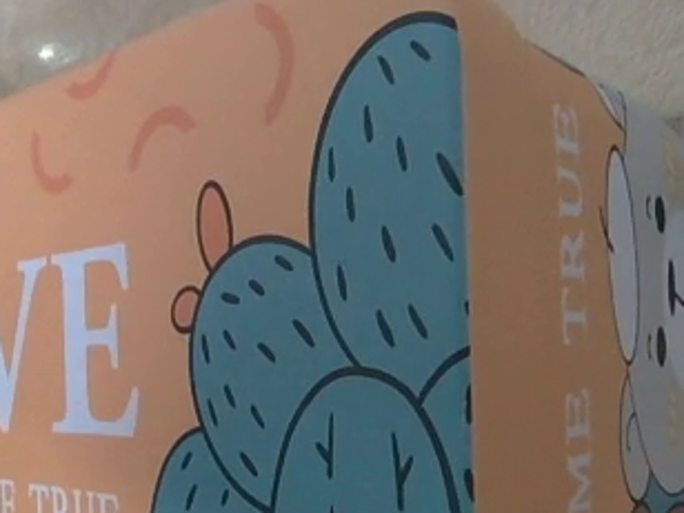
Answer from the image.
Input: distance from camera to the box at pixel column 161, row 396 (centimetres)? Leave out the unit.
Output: 9.8
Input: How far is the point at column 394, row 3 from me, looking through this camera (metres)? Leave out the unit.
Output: 0.084
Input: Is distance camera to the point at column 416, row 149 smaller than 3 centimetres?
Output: no
